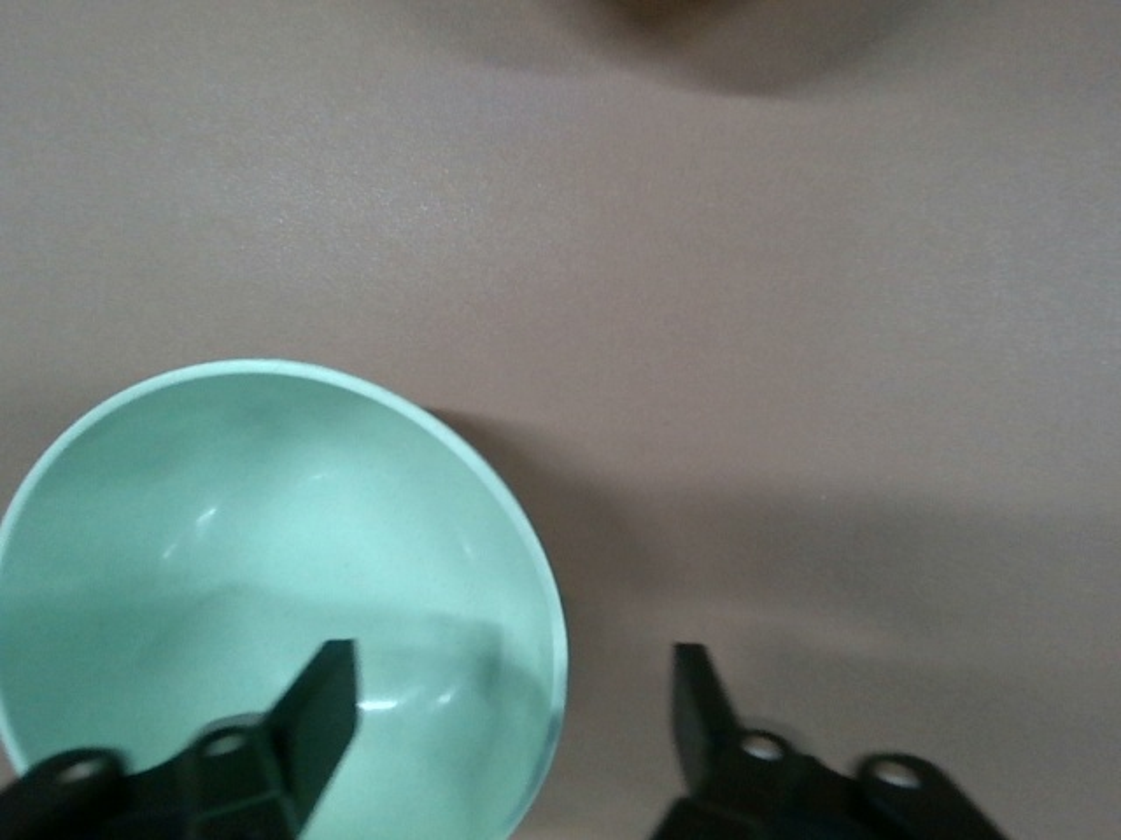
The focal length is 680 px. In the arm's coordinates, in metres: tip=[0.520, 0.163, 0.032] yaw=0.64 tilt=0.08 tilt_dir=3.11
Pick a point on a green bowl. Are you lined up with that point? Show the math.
Green bowl: at (239, 515)
Going straight down, the gripper lands at: (523, 658)
Gap right in the image ≈ -0.082 m
Gap up in the image ≈ 0.032 m
Image right, in the arm's axes = (cos(yaw), sin(yaw)) = (cos(0.64), sin(0.64)) = (0.802, 0.597)
Image up, in the arm's axes = (-sin(yaw), cos(yaw)) = (-0.597, 0.802)
Move = gap right × image right + gap up × image up = -0.082 × (0.802, 0.597) + 0.032 × (-0.597, 0.802) = (-0.085, -0.023) m
New position = tip + move = (0.520, 0.163) + (-0.085, -0.023) = (0.435, 0.140) m
Distance to move = √((-0.085)² + (-0.023)²) = 0.088 m
Lined up (within 0.02 m)? 0.088 ≥ 0.02, so no
